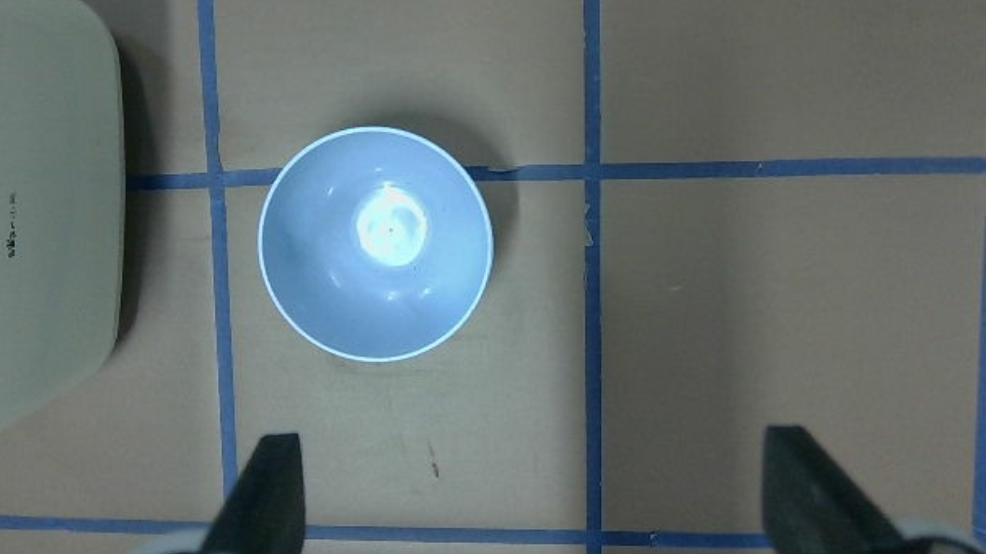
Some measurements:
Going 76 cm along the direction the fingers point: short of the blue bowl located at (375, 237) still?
No.
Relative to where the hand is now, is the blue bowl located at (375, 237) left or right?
Pretty sure it's left.
